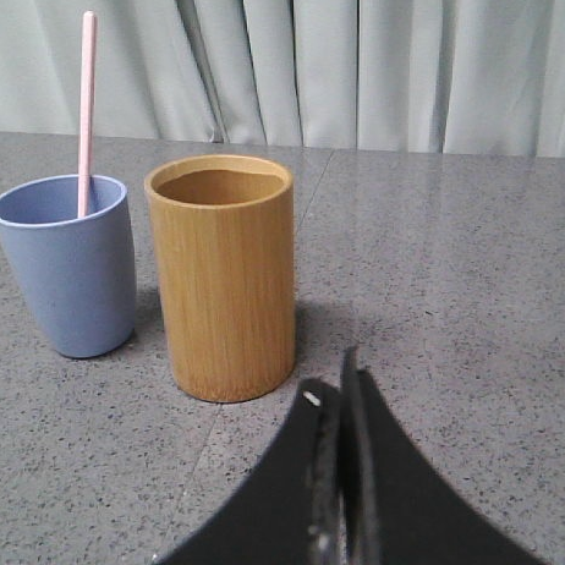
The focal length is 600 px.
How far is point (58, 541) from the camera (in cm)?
28.6
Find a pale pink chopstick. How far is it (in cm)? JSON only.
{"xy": [89, 20], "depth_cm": 34.4}
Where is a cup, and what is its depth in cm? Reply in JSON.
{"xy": [220, 207], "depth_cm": 30.9}
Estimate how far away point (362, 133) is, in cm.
76.7
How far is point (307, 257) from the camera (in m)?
0.525
